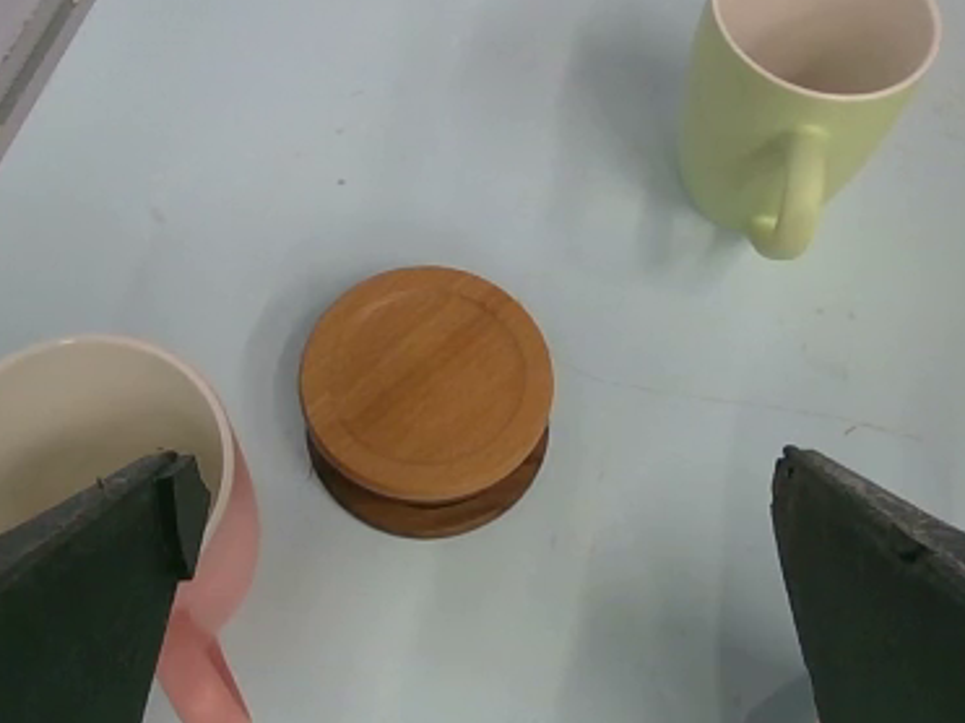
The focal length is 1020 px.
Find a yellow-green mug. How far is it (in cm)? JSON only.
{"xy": [820, 29], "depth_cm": 39.4}
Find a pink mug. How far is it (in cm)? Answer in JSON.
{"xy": [74, 407], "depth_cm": 29.5}
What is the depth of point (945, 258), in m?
0.429
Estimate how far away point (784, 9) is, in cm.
39.2
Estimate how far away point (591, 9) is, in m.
0.483
